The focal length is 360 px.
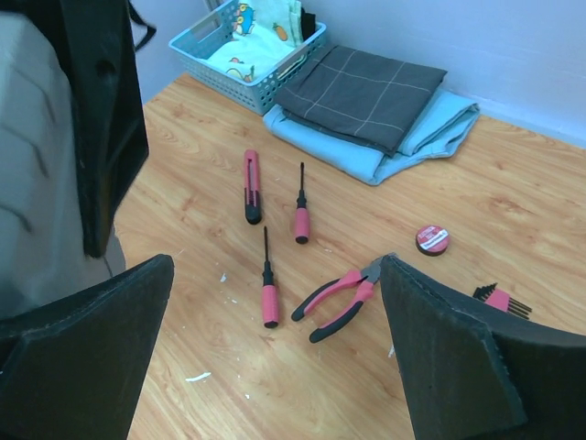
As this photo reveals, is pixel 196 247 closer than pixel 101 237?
No

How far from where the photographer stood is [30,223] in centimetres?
10.1

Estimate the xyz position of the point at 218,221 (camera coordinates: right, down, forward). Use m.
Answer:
(-0.119, 0.006, 0.588)

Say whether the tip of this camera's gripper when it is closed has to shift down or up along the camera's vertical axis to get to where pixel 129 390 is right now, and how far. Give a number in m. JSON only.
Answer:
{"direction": "down", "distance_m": 0.035}

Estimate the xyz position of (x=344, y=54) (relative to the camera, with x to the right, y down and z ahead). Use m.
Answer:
(0.102, -0.304, 0.662)

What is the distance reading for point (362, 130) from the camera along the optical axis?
1.863ft

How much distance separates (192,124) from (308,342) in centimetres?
50.8

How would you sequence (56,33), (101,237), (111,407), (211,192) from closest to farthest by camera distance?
(111,407) < (56,33) < (101,237) < (211,192)

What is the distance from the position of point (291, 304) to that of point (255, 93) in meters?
0.392

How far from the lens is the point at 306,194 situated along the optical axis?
0.580 m

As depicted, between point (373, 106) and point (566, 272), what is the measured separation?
358 millimetres

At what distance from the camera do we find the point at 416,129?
0.568m

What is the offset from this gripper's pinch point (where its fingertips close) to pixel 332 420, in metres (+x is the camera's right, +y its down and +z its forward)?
(0.055, 0.210, 0.251)

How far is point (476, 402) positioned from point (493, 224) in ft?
1.568

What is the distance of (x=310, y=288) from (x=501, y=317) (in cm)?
41.4

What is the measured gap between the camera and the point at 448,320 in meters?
0.088

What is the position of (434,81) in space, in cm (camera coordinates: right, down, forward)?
(23.7, -22.5, 58.3)

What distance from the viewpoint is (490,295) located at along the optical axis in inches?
17.07

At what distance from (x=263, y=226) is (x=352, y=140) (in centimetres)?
20.0

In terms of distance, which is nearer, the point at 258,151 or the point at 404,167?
the point at 404,167

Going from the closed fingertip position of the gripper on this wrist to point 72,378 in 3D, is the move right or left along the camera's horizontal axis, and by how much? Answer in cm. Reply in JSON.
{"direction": "left", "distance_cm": 4.4}

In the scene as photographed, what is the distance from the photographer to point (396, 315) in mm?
129

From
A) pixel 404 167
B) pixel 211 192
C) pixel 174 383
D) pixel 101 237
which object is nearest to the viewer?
pixel 101 237

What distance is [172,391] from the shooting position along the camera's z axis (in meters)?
0.453

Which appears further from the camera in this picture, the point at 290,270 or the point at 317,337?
the point at 290,270

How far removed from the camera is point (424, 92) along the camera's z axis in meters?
0.575

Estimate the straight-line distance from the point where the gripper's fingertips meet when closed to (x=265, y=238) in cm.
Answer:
40.0
